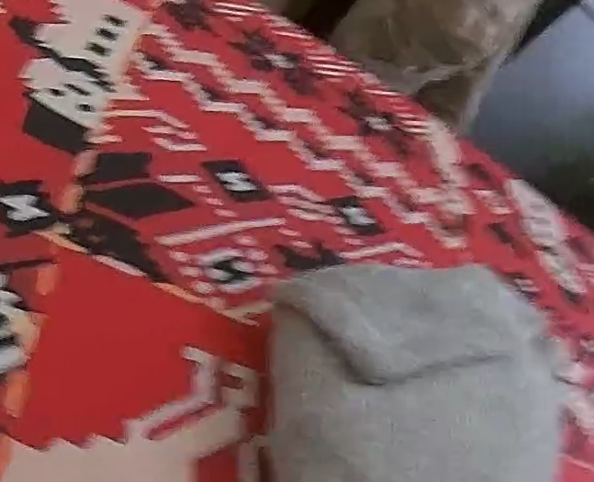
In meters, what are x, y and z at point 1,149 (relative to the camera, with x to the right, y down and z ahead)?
(-0.105, -0.038, 0.227)

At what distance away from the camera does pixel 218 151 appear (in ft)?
1.022

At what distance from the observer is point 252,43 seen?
16.38 inches

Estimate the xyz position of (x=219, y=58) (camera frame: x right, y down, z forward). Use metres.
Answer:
(-0.045, -0.104, 0.375)

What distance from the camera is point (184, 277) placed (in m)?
0.243

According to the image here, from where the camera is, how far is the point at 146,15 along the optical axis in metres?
0.358

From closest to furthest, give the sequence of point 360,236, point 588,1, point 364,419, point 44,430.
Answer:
point 44,430 < point 364,419 < point 360,236 < point 588,1

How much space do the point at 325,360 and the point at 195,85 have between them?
0.182 meters

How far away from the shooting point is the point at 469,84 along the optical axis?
3.473 feet

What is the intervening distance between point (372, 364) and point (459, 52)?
2.687ft

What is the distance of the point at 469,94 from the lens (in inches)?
42.03

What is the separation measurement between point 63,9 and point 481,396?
26.3 cm

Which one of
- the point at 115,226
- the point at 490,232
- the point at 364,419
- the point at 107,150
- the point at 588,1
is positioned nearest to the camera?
the point at 364,419

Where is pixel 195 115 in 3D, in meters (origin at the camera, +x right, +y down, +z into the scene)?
(-0.049, -0.061, 0.319)

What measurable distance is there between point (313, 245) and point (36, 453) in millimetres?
169

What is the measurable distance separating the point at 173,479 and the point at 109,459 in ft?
0.066

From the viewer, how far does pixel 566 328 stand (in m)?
0.431

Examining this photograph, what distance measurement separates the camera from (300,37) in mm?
476

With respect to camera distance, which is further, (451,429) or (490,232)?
(490,232)

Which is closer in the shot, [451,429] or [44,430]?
[44,430]

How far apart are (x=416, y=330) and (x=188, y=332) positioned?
78mm

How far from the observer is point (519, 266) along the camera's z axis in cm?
44.8

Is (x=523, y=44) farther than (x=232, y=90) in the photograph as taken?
Yes
